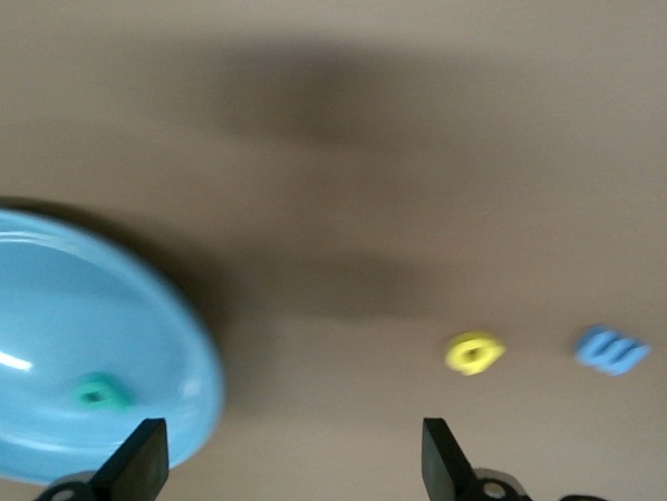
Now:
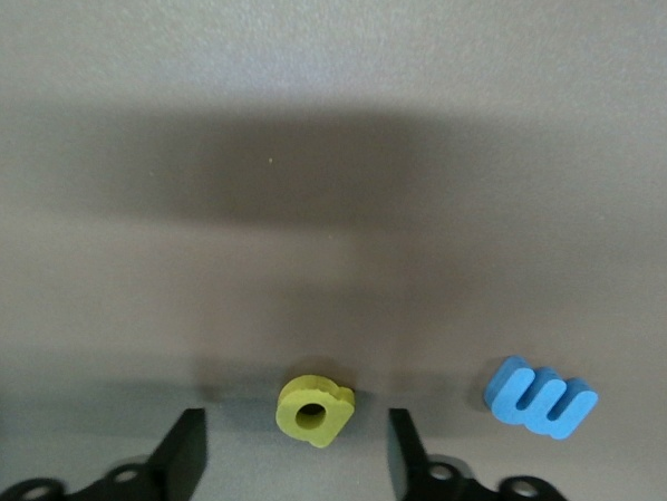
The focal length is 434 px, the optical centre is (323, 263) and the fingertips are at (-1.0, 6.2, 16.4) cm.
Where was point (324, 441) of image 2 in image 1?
[474, 371]
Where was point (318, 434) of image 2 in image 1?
[472, 366]
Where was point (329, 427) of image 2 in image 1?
[481, 362]
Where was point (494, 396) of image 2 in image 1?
[580, 348]
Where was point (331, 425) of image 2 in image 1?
[483, 361]
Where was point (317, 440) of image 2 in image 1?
[469, 370]
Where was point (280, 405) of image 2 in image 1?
[450, 351]
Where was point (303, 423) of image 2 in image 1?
[464, 359]
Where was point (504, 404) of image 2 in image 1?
[584, 353]
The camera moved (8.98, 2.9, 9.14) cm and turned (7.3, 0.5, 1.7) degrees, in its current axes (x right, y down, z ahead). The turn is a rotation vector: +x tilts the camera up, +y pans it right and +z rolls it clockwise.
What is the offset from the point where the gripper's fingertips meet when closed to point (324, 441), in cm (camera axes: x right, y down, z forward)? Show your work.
Same point in image 1: (474, 371)
Lens distortion: small
Without the rotation = (474, 371) rotated by (-7.3, -0.5, -1.7) degrees = (480, 427)
Disparity in x = 480 - 324 = 156 px
Pixels from centre = 480 - 323 = 157 px
Depth = (focal length × move right - pixels from centre × move ahead) / disparity = (434 × 8.98 - 157 × 9.14) / 156 = (3897.32 - 1434.98) / 156 = 2462.34 / 156 = 15.8 cm
Right of the camera = (x - centre x) × depth / focal length = (324 - 323) × 15.8 / 434 = 0.0 cm
Down from the camera = (y - centre y) × depth / focal length = (441 - 263) × 15.8 / 434 = 6.5 cm
Offset = (right, down, depth) - fingertips = (0.0, 6.5, 15.8) - (-1.0, 6.2, 16.4) = (1.0, 0.3, -0.6) cm
If I closed now, would that point be between the fingertips? yes
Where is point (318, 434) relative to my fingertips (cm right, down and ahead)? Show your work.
Same point in image 1: (472, 366)
Lens distortion: small
Without the rotation = (472, 366) rotated by (-7.3, -0.5, -1.7) degrees = (477, 421)
Disparity in x = 477 - 318 = 159 px
Pixels from centre = 477 - 323 = 154 px
Depth = (focal length × move right - pixels from centre × move ahead) / disparity = (434 × 8.98 - 154 × 9.14) / 159 = (3897.32 - 1407.56) / 159 = 2489.76 / 159 = 15.7 cm
Right of the camera = (x - centre x) × depth / focal length = (318 - 323) × 15.7 / 434 = -0.2 cm
Down from the camera = (y - centre y) × depth / focal length = (434 - 263) × 15.7 / 434 = 6.2 cm
Offset = (right, down, depth) - fingertips = (-0.2, 6.2, 15.7) - (-1.0, 6.2, 16.4) = (0.8, 0.0, -0.7) cm
If I closed now, would that point be between the fingertips? yes
